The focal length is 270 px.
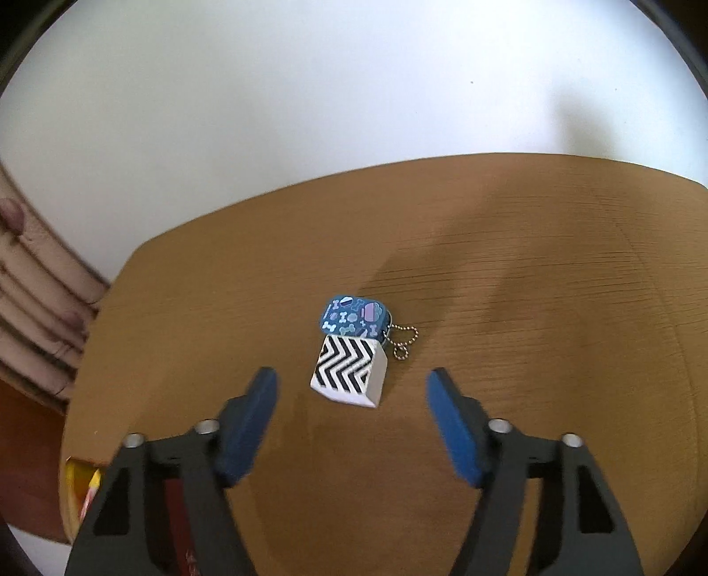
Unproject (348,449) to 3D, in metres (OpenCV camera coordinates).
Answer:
(0.002, 0.089, 0.149)

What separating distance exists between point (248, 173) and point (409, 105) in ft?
0.749

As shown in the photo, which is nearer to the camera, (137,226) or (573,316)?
(573,316)

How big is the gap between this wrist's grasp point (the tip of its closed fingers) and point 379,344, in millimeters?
38

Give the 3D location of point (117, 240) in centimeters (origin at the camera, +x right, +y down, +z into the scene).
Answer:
(-56.8, -15.4, 48.8)

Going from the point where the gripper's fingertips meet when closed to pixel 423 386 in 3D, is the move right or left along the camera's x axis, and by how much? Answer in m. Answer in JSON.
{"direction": "right", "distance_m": 0.046}

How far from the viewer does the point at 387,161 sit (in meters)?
0.293

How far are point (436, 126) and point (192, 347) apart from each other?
0.341 meters

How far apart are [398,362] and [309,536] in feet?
0.424

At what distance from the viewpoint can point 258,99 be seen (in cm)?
23.5

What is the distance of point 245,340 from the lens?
0.702 feet

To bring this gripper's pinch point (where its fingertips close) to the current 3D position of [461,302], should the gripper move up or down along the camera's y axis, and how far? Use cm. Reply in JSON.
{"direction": "up", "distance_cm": 3.6}

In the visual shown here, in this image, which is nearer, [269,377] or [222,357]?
[269,377]

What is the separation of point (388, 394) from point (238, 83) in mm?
341

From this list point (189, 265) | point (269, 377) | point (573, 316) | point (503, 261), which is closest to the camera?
point (269, 377)

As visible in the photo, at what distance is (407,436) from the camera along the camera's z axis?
5.61 inches

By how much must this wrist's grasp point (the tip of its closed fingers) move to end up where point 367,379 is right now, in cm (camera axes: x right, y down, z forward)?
(1.2, 0.7, 2.0)

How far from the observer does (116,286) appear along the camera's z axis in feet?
1.306

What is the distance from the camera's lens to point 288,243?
26.5cm

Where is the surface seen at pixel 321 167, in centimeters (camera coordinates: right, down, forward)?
(-2.9, -17.1, 31.4)

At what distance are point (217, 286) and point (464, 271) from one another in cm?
23.3

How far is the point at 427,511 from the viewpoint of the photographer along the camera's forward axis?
114 mm

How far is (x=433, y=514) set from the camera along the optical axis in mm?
111

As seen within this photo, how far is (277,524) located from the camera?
13.1 cm

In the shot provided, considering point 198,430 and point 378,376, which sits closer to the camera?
point 198,430

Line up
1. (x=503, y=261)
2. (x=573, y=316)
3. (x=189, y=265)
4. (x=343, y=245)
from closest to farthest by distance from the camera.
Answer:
(x=573, y=316) < (x=503, y=261) < (x=343, y=245) < (x=189, y=265)

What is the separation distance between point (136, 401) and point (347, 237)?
287mm
